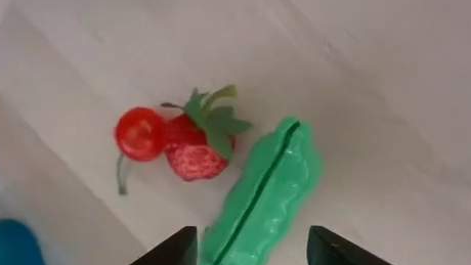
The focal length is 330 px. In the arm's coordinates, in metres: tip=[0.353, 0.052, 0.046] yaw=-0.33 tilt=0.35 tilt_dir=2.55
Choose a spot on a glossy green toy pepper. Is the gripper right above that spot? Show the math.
Glossy green toy pepper: pixel (276, 183)
Spot straight below the gripper: (267, 221)
Gap right in the picture: about 0.003 m
Gap up in the picture: about 0.015 m
Picture right, in the arm's axes = (cos(yaw), sin(yaw)) = (cos(-0.33), sin(-0.33)) = (0.946, -0.324)
Picture up, in the arm's axes = (-sin(yaw), cos(yaw)) = (0.324, 0.946)
Move = gap right * picture right + gap up * picture up = 0.003 * (0.946, -0.324) + 0.015 * (0.324, 0.946) = (0.008, 0.013) m
Target = tip + move = (0.353, 0.052) + (0.008, 0.013) = (0.361, 0.065) m
Distance to move = sqrt(0.008^2 + 0.013^2) = 0.015 m
Lined up (within 0.02 m)? 0.015 < 0.02, so yes
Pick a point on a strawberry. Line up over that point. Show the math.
Strawberry: pixel (202, 132)
Spot straight below the gripper: (267, 221)
Gap right in the picture: about -0.029 m
Gap up in the picture: about 0.032 m
Picture right, in the arm's axes = (cos(yaw), sin(yaw)) = (cos(-0.33), sin(-0.33)) = (0.946, -0.324)
Picture up, in the arm's axes = (-sin(yaw), cos(yaw)) = (0.324, 0.946)
Move = gap right * picture right + gap up * picture up = -0.029 * (0.946, -0.324) + 0.032 * (0.324, 0.946) = (-0.017, 0.040) m
Target = tip + move = (0.353, 0.052) + (-0.017, 0.040) = (0.336, 0.092) m
Distance to move = sqrt((-0.017)^2 + 0.040^2) = 0.043 m
Already lined up (within 0.02 m)? 0.043 >= 0.02, so no
